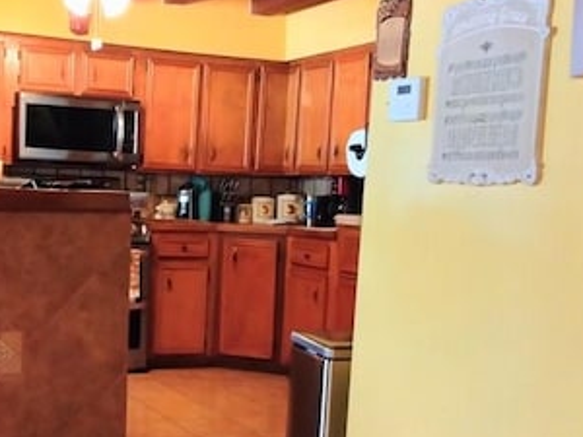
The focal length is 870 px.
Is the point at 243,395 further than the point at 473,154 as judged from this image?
Yes

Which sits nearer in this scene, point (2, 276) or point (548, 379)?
point (548, 379)

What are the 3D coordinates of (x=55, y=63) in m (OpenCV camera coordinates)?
(-1.39, -0.92, 5.01)

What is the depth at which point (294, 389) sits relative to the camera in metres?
2.66

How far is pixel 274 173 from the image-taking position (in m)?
5.69

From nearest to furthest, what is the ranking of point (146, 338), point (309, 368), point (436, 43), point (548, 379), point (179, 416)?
point (548, 379)
point (436, 43)
point (309, 368)
point (179, 416)
point (146, 338)

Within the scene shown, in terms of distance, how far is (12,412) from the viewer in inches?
106

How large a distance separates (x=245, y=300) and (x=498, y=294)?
3308 millimetres

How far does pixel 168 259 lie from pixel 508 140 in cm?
336

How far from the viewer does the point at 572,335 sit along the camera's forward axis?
1.79m

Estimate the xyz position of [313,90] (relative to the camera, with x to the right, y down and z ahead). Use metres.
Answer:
(0.13, -0.79, 5.50)

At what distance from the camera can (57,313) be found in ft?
8.97

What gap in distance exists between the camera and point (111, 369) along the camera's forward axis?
2852 millimetres

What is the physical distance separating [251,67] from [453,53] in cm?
364

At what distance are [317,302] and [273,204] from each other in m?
0.92

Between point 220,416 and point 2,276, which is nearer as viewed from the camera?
point 2,276

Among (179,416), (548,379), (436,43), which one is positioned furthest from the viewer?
(179,416)

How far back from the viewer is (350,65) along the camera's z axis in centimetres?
521

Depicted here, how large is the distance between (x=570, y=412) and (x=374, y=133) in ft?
2.98

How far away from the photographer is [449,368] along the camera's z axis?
6.84ft

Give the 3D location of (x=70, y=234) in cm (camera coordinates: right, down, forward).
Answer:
(-71, 5, 273)

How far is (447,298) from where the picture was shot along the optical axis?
2.10 metres

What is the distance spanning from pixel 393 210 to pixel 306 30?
3.56 m
